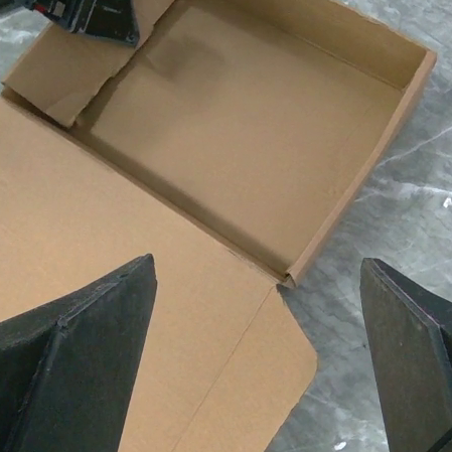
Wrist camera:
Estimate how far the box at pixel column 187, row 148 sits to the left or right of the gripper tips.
Left by 6.6 centimetres

